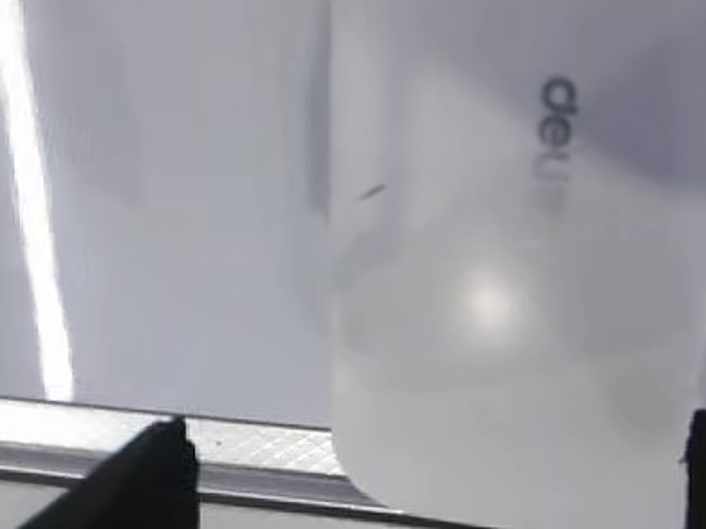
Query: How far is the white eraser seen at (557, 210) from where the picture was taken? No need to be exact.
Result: ~12 cm
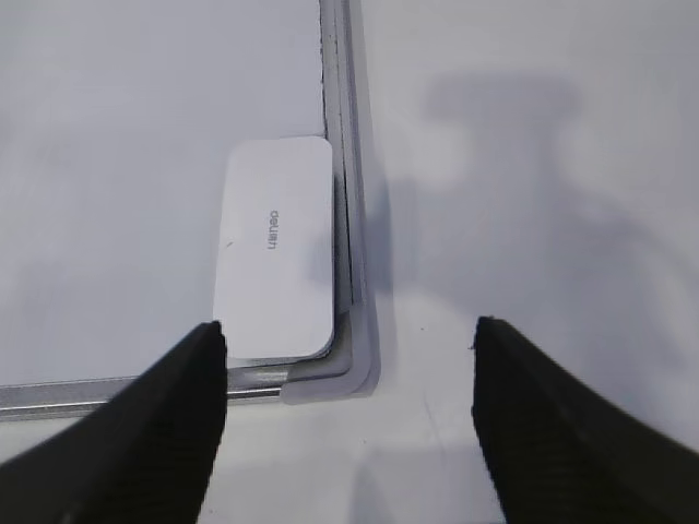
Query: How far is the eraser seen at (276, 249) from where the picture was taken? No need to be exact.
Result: ~29 cm
